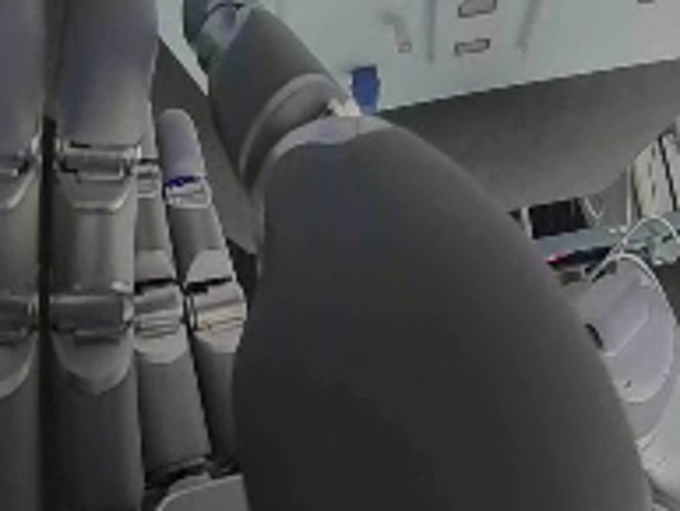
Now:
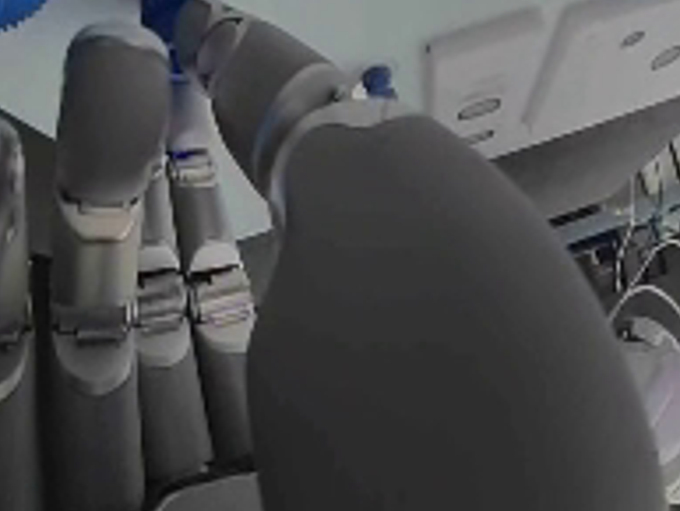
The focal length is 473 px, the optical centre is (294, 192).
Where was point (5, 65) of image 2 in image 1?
out of view
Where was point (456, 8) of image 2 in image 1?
out of view
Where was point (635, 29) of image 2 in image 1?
out of view
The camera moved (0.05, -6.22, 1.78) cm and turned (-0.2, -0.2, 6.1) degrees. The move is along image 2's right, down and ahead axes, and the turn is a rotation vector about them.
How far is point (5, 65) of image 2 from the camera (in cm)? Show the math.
Same point in image 1: out of view, so can't triangulate
Depth by eye ≈ 13.9 cm
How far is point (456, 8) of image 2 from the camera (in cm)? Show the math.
Same point in image 1: out of view, so can't triangulate
Depth by eye ≈ 16.8 cm
